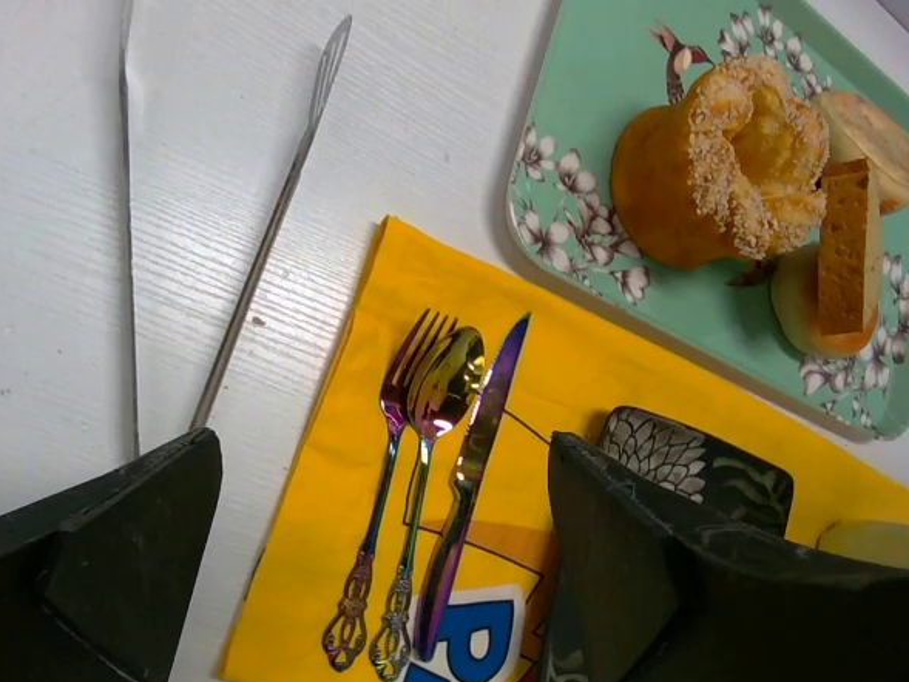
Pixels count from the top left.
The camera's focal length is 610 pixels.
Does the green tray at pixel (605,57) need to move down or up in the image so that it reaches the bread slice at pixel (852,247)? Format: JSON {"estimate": "down"}
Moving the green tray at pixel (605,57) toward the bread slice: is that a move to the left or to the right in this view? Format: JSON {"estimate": "right"}
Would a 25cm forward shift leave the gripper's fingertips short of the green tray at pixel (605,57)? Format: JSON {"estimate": true}
